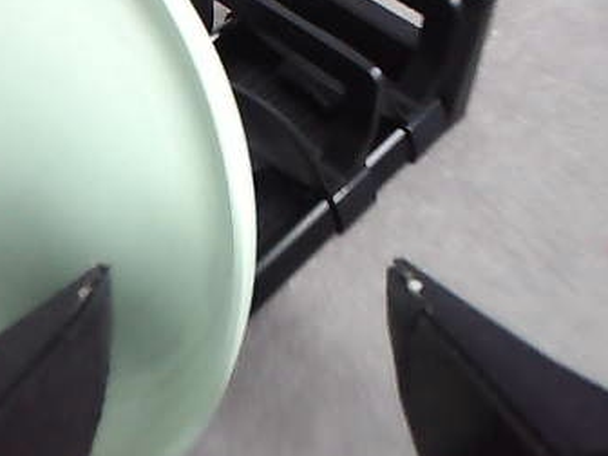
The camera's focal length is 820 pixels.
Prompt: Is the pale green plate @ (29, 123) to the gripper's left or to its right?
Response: Left, no doubt.

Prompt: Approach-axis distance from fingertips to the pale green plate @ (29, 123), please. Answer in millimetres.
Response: Around 132 mm forward.

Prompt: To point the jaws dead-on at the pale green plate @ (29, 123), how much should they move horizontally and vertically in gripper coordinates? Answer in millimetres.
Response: Go 71 mm left and 20 mm down.

